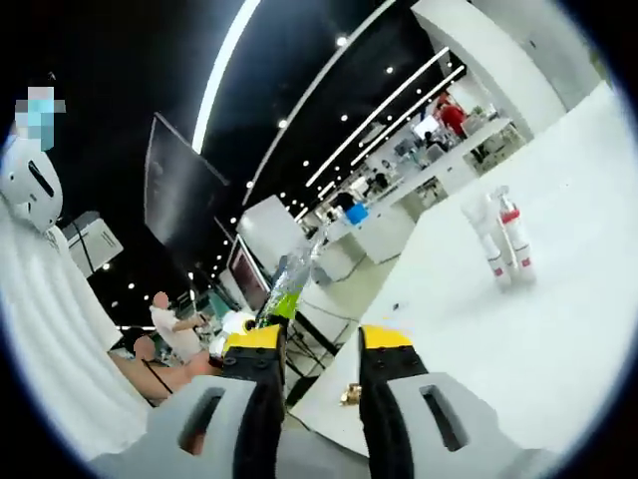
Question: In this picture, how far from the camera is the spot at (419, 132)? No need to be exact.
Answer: 415 cm.

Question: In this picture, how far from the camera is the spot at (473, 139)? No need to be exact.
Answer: 207 cm.

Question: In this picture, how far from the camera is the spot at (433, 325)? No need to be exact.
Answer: 36 cm.

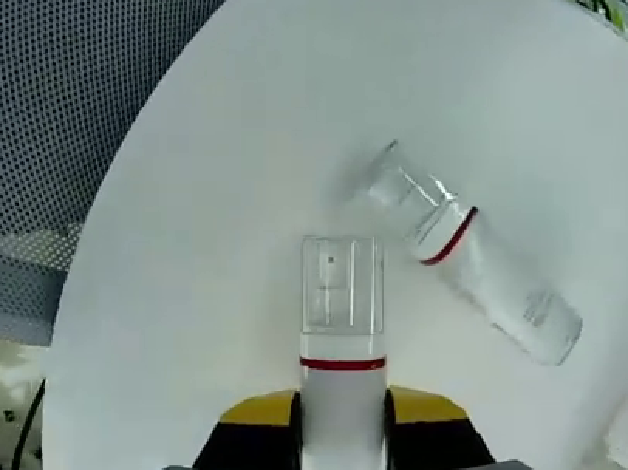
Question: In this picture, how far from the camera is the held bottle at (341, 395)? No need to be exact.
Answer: 9 cm.

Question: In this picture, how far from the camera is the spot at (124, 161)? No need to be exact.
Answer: 14 cm.

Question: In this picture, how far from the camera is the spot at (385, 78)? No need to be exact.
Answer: 14 cm.

